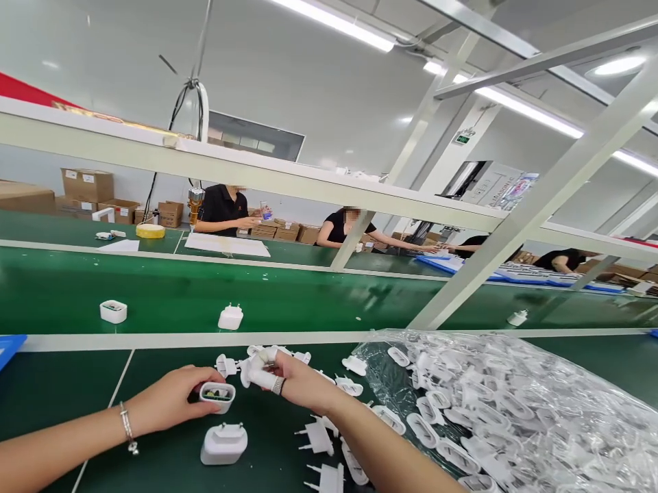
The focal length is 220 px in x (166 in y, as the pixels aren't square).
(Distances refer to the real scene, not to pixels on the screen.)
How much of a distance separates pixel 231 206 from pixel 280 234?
2787 millimetres

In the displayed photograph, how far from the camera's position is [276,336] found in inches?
17.68

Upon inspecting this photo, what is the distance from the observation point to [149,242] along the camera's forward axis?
2.585ft

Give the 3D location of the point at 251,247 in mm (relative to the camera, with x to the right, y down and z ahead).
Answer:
(-362, 7, 997)

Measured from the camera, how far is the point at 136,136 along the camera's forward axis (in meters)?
0.20

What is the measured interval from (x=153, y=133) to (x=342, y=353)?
23.92 inches

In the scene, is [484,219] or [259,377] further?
[484,219]

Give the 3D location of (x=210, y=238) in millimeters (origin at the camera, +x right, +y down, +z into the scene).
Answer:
(-571, -53, 966)

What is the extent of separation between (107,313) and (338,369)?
0.49 meters

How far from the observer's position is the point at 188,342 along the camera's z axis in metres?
0.37

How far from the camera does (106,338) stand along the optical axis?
31.0cm

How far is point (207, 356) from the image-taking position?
39.8 cm

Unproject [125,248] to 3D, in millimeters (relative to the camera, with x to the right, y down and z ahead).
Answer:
(-736, 7, 633)

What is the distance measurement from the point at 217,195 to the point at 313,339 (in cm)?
111.0

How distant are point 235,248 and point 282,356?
0.73 metres

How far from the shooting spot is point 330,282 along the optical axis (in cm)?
114.3

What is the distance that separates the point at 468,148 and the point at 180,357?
610.7 centimetres

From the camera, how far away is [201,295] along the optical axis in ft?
2.76

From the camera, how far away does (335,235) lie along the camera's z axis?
5.569 ft
